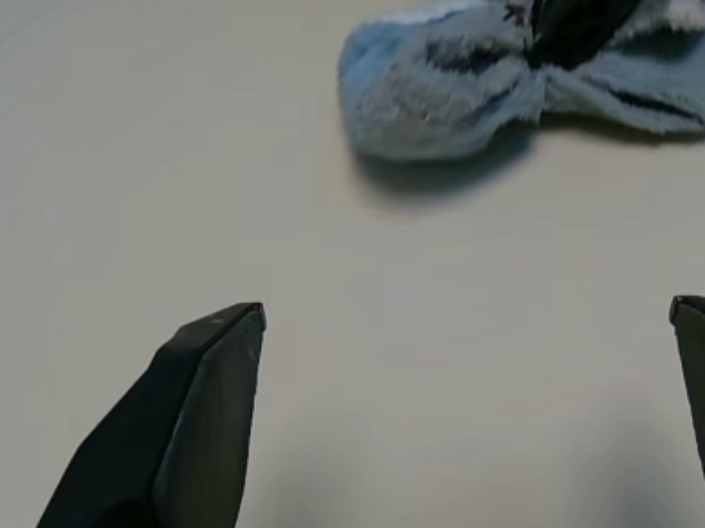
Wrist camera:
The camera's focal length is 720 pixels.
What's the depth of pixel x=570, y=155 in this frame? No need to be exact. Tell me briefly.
That's 0.27 meters.
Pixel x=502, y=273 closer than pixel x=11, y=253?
yes
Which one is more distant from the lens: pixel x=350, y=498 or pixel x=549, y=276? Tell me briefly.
Pixel x=549, y=276 is the more distant one.
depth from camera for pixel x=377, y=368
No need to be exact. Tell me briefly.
About 0.22 meters.
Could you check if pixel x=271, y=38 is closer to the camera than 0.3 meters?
no
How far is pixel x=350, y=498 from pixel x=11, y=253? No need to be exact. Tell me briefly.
Close to 0.19 meters.
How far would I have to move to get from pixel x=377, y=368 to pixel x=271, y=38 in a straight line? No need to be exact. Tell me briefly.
Roughly 0.22 meters in a straight line.
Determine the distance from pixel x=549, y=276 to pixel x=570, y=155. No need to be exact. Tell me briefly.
Roughly 0.06 meters in a straight line.
